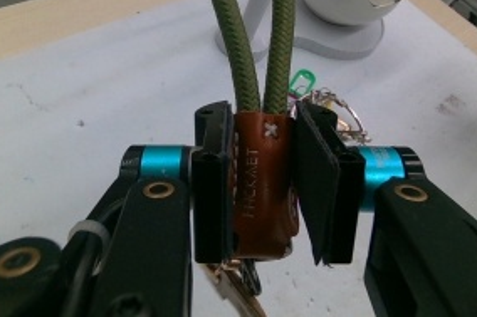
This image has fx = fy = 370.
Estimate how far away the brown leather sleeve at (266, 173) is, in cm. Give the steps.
True span ≈ 3.7 cm
Edges: (266, 114), (266, 257)
Span in the image = 257 - 114 = 143 px
Depth = focal length × true span / span in the image = 370 × 3.7 / 143 = 9.6 cm
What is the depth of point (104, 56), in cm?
34.6
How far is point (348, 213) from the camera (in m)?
0.077
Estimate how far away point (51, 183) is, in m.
0.268
